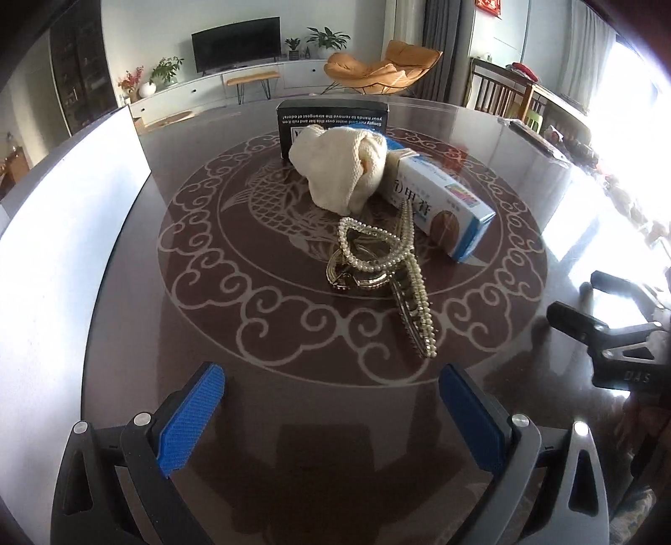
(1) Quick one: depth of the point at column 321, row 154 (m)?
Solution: 0.159 m
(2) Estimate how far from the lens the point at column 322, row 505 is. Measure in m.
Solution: 0.084 m
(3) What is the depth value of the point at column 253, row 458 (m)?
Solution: 0.096 m
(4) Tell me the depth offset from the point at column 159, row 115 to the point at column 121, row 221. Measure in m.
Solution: -1.620 m
